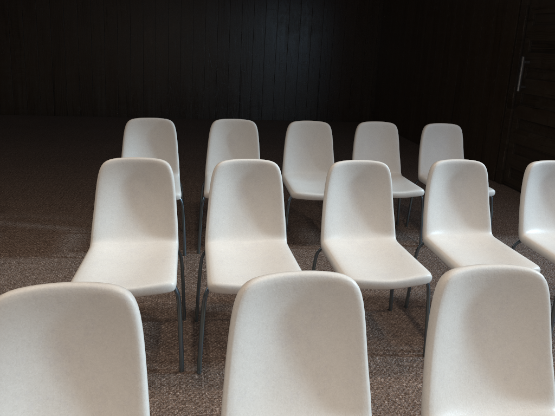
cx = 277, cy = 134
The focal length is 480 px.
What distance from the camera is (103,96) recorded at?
27.4 feet

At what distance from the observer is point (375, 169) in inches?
104

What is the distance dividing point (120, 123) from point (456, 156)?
5.68m

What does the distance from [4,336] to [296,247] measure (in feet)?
8.41

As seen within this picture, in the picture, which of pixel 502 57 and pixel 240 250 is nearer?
pixel 240 250

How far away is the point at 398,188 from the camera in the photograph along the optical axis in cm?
363

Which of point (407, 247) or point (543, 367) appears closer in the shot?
point (543, 367)

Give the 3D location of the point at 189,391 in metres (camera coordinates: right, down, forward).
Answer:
(-0.39, 1.13, 2.08)

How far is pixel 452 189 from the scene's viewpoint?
2.79m

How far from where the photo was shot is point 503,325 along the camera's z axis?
147cm

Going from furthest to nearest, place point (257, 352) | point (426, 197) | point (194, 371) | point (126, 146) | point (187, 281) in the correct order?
1. point (126, 146)
2. point (187, 281)
3. point (426, 197)
4. point (194, 371)
5. point (257, 352)

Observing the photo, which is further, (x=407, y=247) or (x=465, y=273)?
(x=407, y=247)

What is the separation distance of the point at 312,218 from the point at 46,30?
6.16 m

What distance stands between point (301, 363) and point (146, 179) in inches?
55.1

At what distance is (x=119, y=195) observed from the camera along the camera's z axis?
96.4 inches

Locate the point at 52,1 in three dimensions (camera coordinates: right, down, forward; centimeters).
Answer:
(-374, -221, 788)

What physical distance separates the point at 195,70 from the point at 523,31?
5.34 m

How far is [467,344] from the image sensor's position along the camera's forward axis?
1.46 m

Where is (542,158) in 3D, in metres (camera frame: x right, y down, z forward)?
(2.76, 0.25, 4.95)

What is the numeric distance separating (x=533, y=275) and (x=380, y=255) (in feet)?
3.57

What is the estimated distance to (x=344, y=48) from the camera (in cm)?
894

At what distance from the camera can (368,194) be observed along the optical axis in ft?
8.75

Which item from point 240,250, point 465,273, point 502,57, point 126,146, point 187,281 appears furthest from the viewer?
point 502,57
